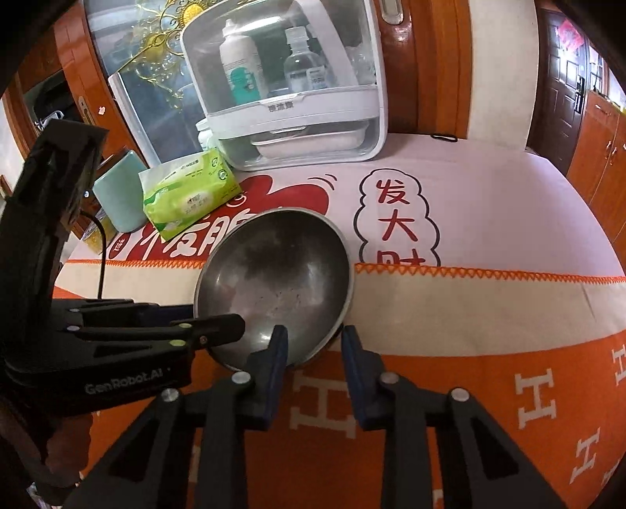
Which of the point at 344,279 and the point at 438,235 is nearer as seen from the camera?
the point at 344,279

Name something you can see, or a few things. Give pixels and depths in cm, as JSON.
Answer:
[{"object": "green tissue pack", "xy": [187, 192], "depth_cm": 26.7}, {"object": "steel bowl", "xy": [274, 274], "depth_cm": 18.4}, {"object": "pale green cup", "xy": [117, 196], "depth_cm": 27.7}, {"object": "white lidded storage box", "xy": [290, 101], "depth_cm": 23.4}]

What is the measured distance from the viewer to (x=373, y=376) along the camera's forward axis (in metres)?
0.08

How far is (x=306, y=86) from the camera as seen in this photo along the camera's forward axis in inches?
9.32

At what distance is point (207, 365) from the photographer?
6.84 inches

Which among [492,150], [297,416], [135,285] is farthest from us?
[492,150]

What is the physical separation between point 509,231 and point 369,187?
0.585ft

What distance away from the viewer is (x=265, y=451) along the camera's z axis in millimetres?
129

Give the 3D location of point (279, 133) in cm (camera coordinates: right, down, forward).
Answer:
(-4.6, -18.3, 28.3)

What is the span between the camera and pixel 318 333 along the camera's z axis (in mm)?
153

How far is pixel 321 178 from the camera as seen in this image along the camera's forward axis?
0.996 ft

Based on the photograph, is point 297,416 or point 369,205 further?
point 369,205

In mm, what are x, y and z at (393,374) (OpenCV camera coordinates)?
(29, 39, 79)

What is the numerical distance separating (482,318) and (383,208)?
15.4 cm

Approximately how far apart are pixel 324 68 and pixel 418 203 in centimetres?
20.2

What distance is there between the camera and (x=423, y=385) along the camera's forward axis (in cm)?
13.9

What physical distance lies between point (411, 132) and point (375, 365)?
43.8cm

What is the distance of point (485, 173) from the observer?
0.27 m
